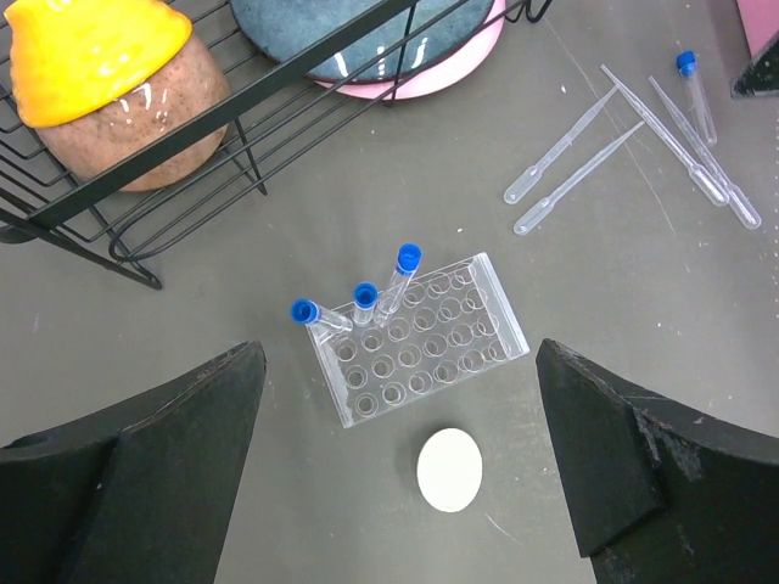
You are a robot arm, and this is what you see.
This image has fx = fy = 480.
**Question:** Answer left or right: which side of the hand is the rack @ column 61, row 209 on in the photo?
**Answer:** left

**Question:** Is the rack @ column 61, row 209 to the right of the blue cap @ column 409, row 256 or to the left of it, in the image?
**Answer:** left

